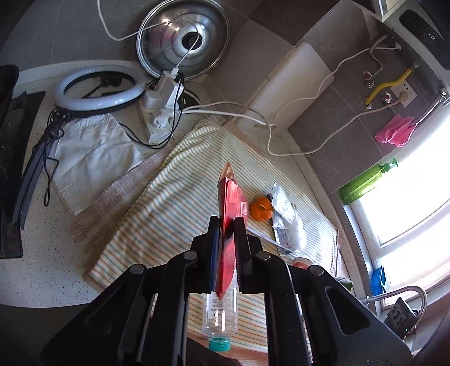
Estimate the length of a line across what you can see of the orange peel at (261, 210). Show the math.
Actual span ≈ 5.5 cm
Endpoints: (256, 197), (265, 221)
Span in the image = √((265 - 256)² + (221 - 197)²) = 26 px
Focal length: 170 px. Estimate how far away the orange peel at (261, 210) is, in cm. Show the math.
Distance = focal length × actual span / span in the image = 170 × 5.5 / 26 = 36.0 cm
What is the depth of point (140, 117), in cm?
34.9
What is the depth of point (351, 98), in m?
0.46
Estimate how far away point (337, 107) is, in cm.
51.3
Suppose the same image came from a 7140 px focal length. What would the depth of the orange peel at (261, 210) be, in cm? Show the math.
Distance = focal length × actual span / span in the image = 7140 × 5.5 / 26 = 1510.4 cm
